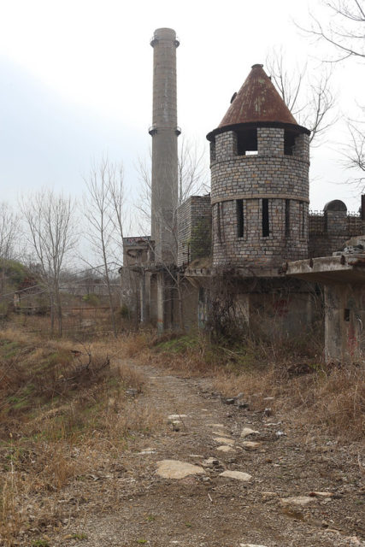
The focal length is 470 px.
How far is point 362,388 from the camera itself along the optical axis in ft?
19.6

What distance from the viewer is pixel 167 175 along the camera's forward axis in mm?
28422

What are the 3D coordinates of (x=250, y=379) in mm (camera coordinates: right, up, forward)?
(1296, -2042, 9094)

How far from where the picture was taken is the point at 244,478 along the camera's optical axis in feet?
15.7

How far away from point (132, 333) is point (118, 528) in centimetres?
1493

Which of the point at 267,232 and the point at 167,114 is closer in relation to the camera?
the point at 267,232

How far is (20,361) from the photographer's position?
1584 cm

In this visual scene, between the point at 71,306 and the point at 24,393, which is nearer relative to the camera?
the point at 24,393

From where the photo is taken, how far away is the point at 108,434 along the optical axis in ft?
20.4

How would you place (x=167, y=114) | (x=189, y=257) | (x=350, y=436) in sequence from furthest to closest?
(x=167, y=114), (x=189, y=257), (x=350, y=436)

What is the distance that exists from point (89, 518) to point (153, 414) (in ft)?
11.0

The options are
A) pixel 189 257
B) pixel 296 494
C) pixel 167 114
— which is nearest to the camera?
pixel 296 494

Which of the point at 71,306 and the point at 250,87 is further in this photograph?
the point at 71,306

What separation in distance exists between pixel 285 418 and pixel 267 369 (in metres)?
2.55

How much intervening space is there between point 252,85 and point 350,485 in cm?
1194

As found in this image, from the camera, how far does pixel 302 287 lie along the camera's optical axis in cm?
1244

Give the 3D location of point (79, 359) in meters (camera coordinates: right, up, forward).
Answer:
(-2.89, -2.40, 13.22)

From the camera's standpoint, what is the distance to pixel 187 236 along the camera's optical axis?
16266 mm

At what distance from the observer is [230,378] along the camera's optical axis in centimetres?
984

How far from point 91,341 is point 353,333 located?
12.4 metres

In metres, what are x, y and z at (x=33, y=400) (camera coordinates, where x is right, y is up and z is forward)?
(-3.50, -2.99, 11.16)

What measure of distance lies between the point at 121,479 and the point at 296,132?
1084cm

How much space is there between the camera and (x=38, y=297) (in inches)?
1244
